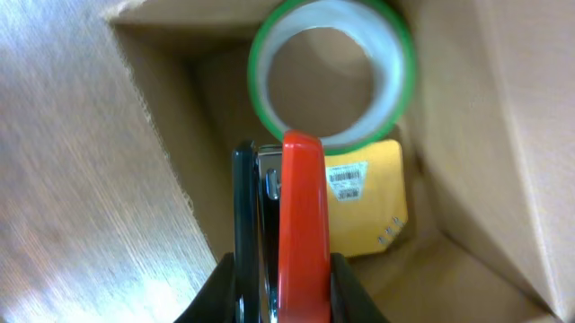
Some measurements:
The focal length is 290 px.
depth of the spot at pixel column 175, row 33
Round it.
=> 15 centimetres
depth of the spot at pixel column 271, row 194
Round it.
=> 8 centimetres
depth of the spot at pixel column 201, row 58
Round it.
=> 20 centimetres
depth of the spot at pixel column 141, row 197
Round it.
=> 22 centimetres
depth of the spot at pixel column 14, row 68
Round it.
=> 21 centimetres
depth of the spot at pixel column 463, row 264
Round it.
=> 19 centimetres
